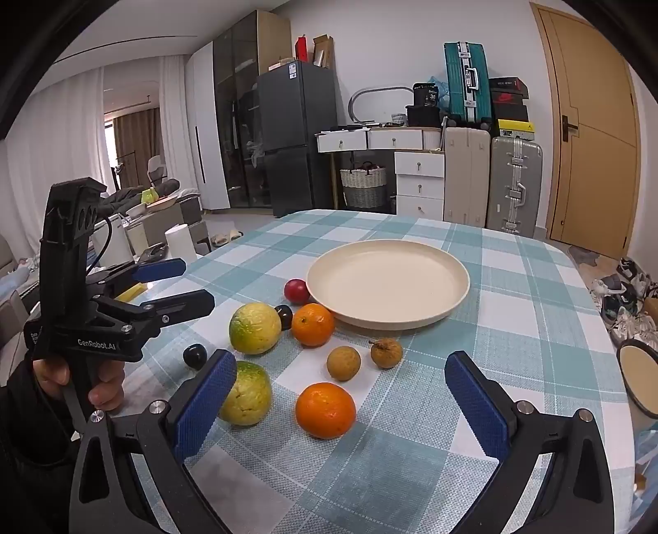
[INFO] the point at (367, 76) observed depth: 1.597 m
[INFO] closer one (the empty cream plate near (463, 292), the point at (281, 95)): the empty cream plate near (463, 292)
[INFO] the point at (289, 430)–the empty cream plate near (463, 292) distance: 0.218 m
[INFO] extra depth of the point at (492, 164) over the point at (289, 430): 1.042 m
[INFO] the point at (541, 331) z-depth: 0.211 m
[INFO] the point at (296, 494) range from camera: 0.116 m
